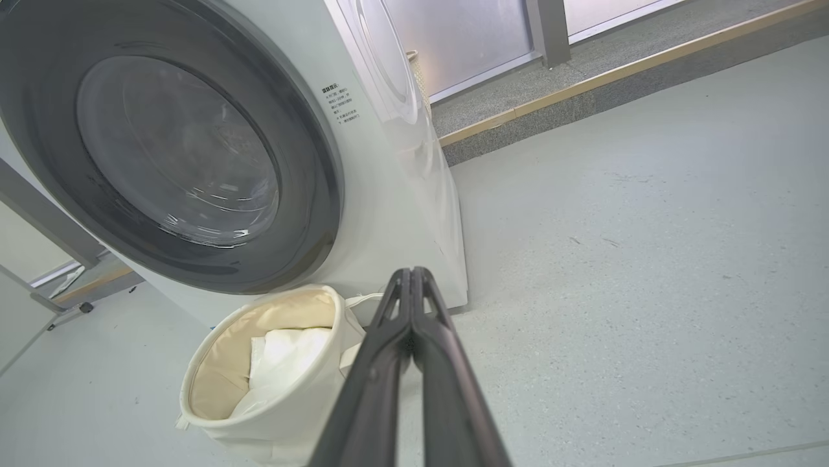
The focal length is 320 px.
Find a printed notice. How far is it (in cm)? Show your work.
Pixel: (338, 96)
Edge pixels: (332, 84), (349, 121)
Apparent span = √((349 − 332)² + (121 − 84)²) = 41 px
Physical span ≈ 4.8 cm
Distance from the camera = focal length × physical span / apparent span = 320 × 4.8 / 41 = 37.5 cm
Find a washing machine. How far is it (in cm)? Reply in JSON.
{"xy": [220, 130], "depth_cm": 47.2}
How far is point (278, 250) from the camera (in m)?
0.53
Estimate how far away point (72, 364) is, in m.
1.32
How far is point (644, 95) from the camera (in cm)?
100.4
